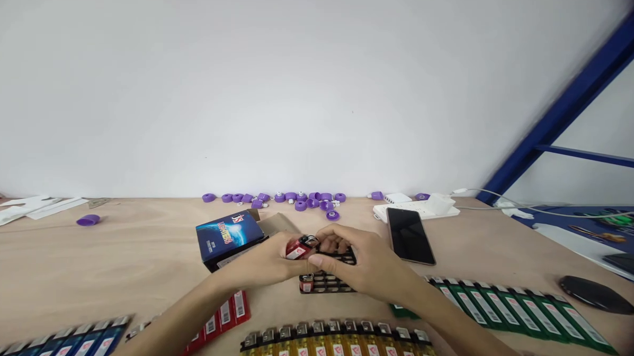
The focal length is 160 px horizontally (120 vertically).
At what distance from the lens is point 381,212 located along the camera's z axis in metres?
0.507

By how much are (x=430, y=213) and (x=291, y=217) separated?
401 mm

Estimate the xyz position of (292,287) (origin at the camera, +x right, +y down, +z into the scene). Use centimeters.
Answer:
(-4.7, 27.2, 31.7)

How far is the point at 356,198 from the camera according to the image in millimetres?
611

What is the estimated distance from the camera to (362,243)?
8.11 inches

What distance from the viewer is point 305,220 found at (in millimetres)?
488

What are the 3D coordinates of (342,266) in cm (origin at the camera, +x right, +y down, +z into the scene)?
(2.7, 13.1, 19.5)

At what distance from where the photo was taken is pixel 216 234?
333 mm

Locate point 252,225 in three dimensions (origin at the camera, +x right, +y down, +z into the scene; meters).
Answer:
(-0.148, 0.144, 0.366)

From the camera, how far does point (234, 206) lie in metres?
0.547

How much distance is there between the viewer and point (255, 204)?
0.517 m

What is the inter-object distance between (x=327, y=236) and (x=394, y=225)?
1.381m

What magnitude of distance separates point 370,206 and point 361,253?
0.395 m

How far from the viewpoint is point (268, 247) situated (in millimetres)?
212

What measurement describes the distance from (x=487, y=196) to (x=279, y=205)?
71.2 cm

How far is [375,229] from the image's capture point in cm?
46.7

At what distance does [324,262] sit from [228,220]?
0.935ft
